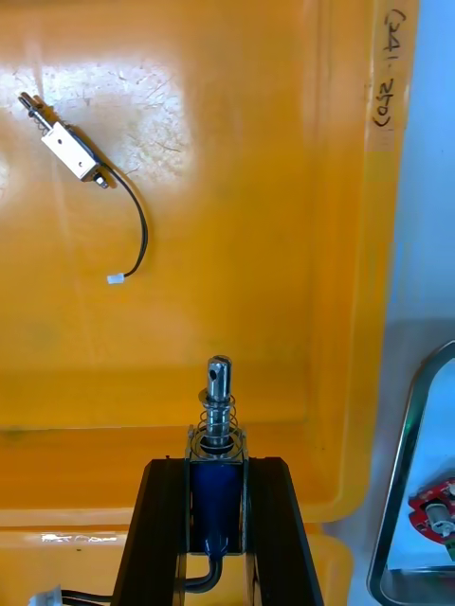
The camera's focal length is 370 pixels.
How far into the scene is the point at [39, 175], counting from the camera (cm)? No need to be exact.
22 centimetres
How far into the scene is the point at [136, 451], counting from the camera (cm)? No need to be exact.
26 centimetres
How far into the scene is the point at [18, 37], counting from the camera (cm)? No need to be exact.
19 centimetres
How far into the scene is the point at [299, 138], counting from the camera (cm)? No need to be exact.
21 centimetres
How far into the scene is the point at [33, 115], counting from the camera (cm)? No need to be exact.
20 centimetres
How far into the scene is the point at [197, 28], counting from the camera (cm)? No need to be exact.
19 centimetres
